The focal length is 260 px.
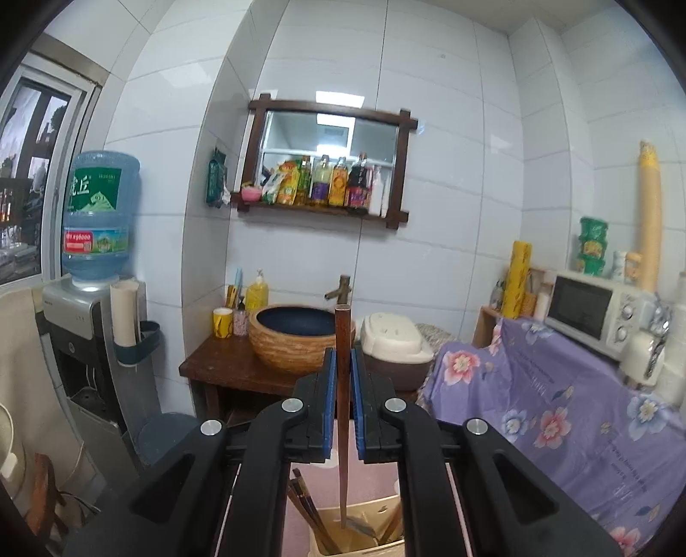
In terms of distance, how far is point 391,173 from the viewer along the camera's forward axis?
1.093 meters

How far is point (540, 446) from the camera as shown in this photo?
1.906ft

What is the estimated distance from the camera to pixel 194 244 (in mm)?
785

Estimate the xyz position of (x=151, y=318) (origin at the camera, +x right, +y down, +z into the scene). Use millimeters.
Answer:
(-671, 109, 735)

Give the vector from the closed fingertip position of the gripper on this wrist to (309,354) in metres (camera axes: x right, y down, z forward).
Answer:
(-0.101, 0.166, 0.637)

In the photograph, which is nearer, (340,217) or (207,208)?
(207,208)

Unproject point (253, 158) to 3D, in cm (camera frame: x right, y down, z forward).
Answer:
(-40.0, -57.1, 101.4)

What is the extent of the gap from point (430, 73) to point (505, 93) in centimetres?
51.0

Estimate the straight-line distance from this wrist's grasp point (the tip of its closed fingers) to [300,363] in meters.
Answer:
0.691

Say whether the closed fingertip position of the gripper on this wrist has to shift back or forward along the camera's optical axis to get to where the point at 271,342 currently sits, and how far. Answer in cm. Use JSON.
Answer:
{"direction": "forward", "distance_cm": 63.5}

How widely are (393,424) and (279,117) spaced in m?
1.289

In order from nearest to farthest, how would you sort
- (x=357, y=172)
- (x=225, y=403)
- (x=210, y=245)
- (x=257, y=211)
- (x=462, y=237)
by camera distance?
(x=225, y=403) → (x=210, y=245) → (x=357, y=172) → (x=257, y=211) → (x=462, y=237)

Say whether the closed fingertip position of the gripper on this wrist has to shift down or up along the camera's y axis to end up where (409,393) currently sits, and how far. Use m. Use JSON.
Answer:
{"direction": "down", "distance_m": 0.306}

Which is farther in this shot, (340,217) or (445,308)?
(445,308)

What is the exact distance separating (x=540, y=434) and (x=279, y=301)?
3.942 feet

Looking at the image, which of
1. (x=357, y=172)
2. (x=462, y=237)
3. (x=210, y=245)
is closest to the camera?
(x=210, y=245)

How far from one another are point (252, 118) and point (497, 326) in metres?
1.475

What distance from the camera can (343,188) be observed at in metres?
1.012

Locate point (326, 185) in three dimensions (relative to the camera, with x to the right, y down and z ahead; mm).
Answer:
(-68, -412, 1008)

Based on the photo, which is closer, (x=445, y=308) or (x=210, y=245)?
(x=210, y=245)

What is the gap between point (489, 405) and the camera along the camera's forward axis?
75.2 cm

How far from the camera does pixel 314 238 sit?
1128mm

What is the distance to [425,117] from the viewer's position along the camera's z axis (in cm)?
104.4

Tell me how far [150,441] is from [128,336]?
0.401 meters

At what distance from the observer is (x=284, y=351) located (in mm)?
761

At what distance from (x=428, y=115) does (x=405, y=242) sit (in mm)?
663

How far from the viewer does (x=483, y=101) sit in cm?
102.9
